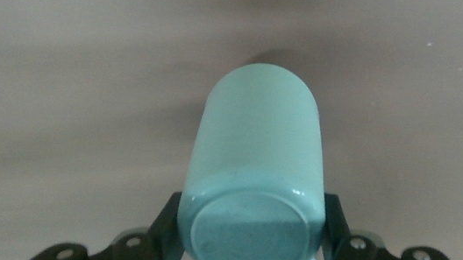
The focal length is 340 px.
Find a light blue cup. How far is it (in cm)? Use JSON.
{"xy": [252, 210], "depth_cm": 12.2}
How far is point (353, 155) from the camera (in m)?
0.278
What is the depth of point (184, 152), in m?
0.273
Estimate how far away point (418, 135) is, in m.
0.271
